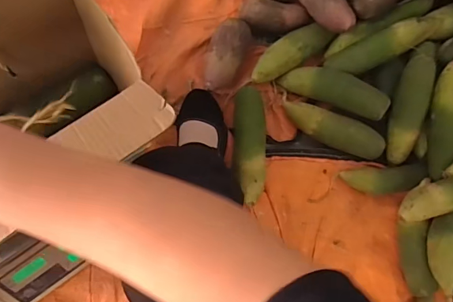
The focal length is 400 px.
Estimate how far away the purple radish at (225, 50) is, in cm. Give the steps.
Edge pixels: (241, 19), (211, 90)
True span ≈ 14.5 cm
Span in the image = √((241 - 211)² + (90 - 19)²) = 77 px
Distance = focal length × true span / span in the image = 400 × 14.5 / 77 = 75.3 cm
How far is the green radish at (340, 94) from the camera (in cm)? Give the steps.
Edge pixels: (287, 73), (389, 108)
True span ≈ 19.9 cm
Span in the image = √((389 - 287)² + (108 - 73)²) = 108 px
Distance = focal length × true span / span in the image = 400 × 19.9 / 108 = 73.7 cm
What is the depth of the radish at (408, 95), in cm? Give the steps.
Edge pixels: (428, 42), (393, 165)
True span ≈ 23.2 cm
Span in the image = √((428 - 393)² + (165 - 42)²) = 128 px
Distance = focal length × true span / span in the image = 400 × 23.2 / 128 = 72.5 cm
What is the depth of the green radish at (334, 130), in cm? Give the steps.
Edge pixels: (285, 113), (385, 148)
True span ≈ 19.7 cm
Span in the image = √((385 - 285)² + (148 - 113)²) = 106 px
Distance = focal length × true span / span in the image = 400 × 19.7 / 106 = 74.3 cm
